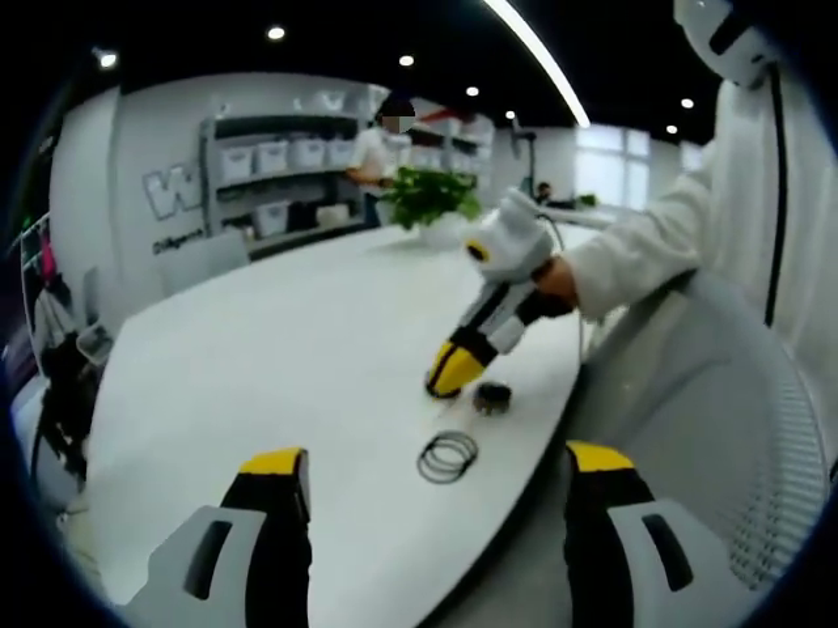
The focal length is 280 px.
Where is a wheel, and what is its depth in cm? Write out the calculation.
Position in the image: (494, 397)
Edges: (473, 398), (510, 398)
Size in pixels = 510 − 473 = 37 px
True size ≈ 3.8 cm
Distance = focal length × true size / size in pixels = 280 × 3.8 / 37 = 28.8 cm
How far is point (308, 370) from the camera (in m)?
0.353
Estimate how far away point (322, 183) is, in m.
2.587
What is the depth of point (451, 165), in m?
3.348
